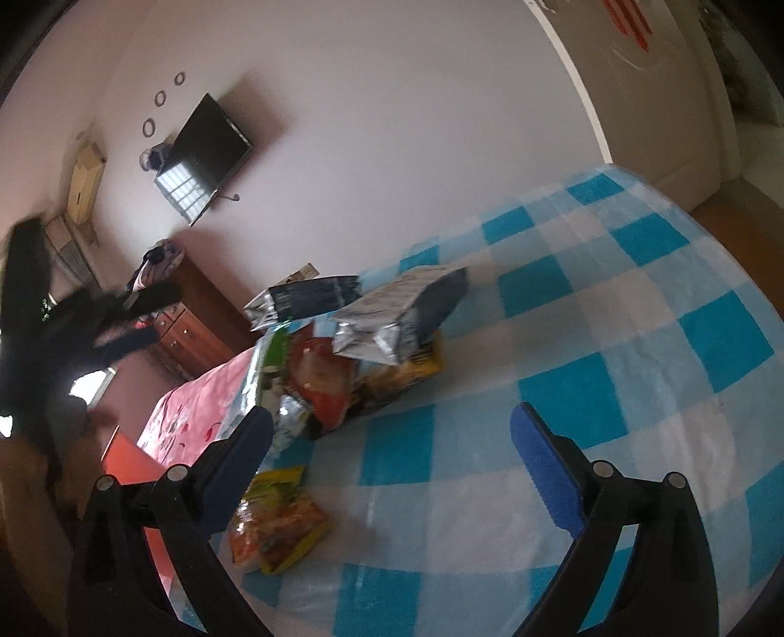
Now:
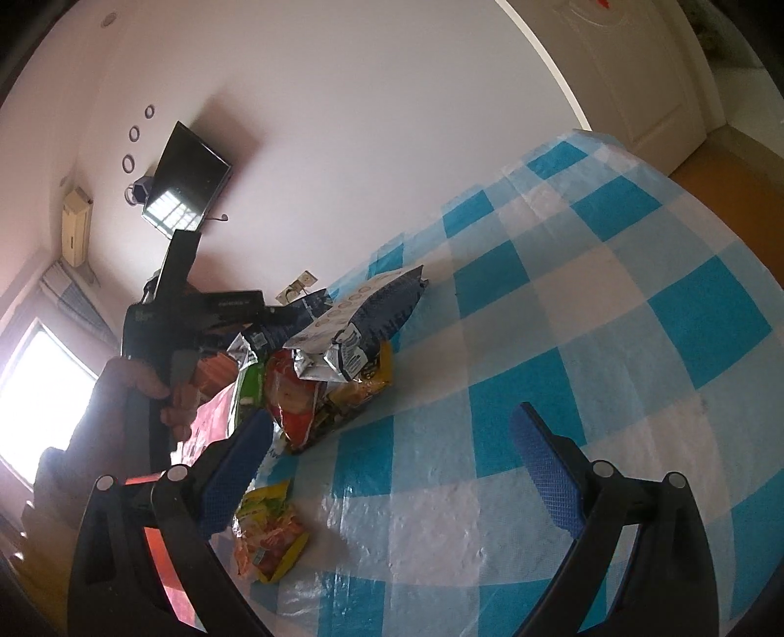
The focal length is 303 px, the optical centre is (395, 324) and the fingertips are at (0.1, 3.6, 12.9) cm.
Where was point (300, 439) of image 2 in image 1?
[334, 420]
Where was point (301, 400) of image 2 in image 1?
[335, 381]
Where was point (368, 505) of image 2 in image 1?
[403, 492]
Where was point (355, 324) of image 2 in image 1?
[414, 308]
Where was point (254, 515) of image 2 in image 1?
[265, 499]
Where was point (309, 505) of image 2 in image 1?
[328, 492]
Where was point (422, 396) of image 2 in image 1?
[465, 387]
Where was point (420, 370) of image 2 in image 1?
[462, 362]
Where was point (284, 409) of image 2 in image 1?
[315, 389]
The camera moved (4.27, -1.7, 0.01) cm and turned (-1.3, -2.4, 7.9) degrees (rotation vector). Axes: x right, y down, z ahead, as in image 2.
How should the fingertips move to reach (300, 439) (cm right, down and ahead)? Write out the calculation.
Same point in image 1: (334, 420)
Lens distortion: too large to triangulate
Depth by eye ≈ 21.6 cm
Right of the camera ≈ -7.4 cm
Down from the camera ≈ 8.9 cm
Offset = (right, down, depth) - fingertips = (-7.4, 8.9, 21.6) - (0.1, 3.6, 12.9) = (-7.5, 5.3, 8.7) cm
Between the fingers? no
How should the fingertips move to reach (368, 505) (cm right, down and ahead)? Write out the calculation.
Same point in image 1: (403, 492)
Lens distortion: too large to triangulate
Depth by eye ≈ 16.6 cm
Right of the camera ≈ -1.7 cm
Down from the camera ≈ 11.4 cm
Offset = (right, down, depth) - fingertips = (-1.7, 11.4, 16.6) - (0.1, 3.6, 12.9) = (-1.8, 7.8, 3.7) cm
Between the fingers? no
